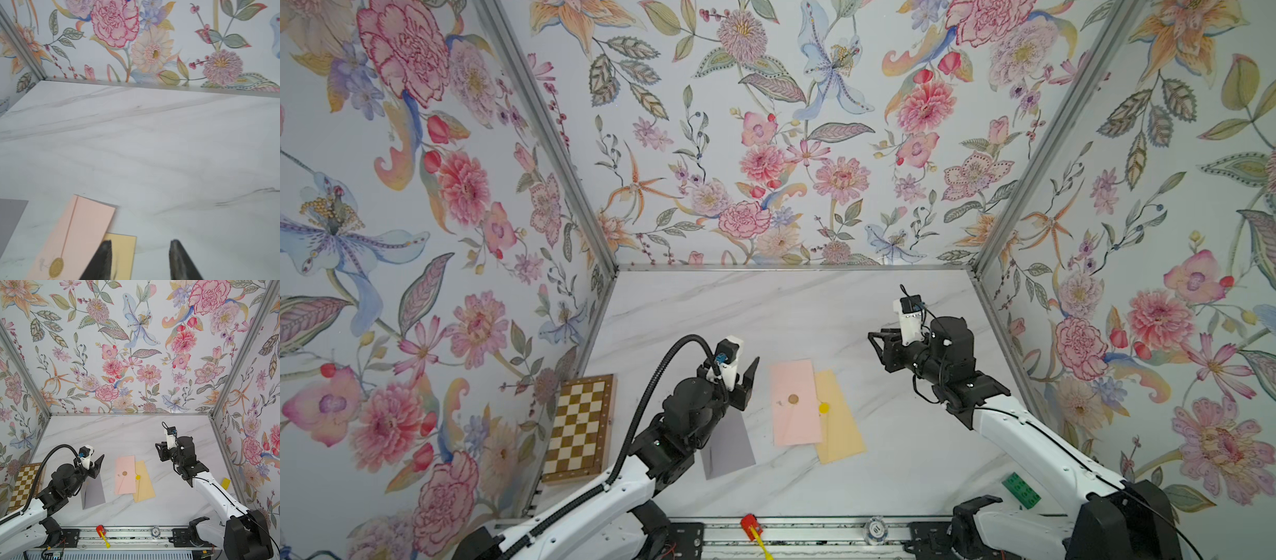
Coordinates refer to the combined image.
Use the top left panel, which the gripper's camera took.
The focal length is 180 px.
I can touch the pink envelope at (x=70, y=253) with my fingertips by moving 11.8 cm left, 19.3 cm down and 13.3 cm forward.
